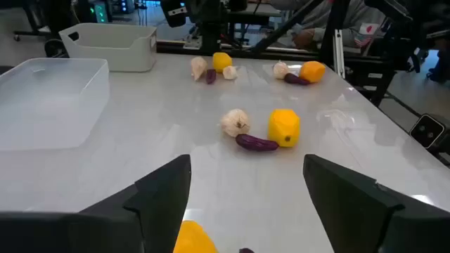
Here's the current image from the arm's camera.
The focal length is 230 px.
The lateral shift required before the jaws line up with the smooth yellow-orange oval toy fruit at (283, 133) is 2.7 in to the right.
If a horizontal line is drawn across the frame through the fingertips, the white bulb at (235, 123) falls above it.
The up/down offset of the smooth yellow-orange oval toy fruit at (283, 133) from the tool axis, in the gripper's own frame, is 2.4 in down.
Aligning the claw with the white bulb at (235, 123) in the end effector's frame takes 0.1 in to the right and 2.0 in down.
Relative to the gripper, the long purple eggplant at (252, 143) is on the right.
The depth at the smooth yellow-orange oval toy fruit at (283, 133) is 12.6 in.
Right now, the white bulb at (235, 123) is 9.0 in from the gripper tips.
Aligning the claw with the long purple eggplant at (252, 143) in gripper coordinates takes 1.0 in to the right and 2.9 in down.
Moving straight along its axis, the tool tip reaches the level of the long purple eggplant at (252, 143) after 7.7 in.
